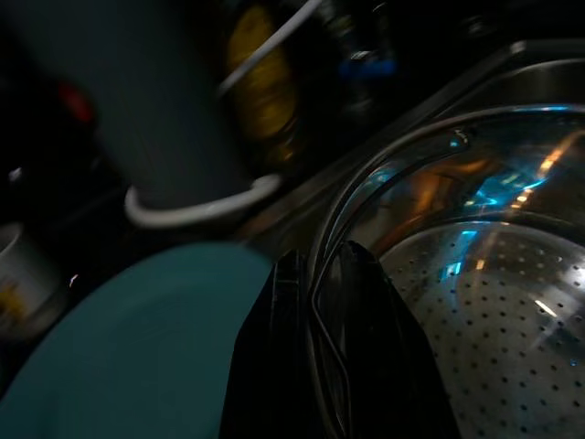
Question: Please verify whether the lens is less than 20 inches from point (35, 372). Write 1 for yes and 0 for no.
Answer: 1

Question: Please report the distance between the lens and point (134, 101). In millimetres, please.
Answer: 295 millimetres.

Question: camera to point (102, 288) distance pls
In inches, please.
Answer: 13.1 inches.

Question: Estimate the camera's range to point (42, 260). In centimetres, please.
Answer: 34.3 centimetres.

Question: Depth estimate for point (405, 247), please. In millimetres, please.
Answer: 158 millimetres.

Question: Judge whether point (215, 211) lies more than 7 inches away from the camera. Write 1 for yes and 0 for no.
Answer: 1

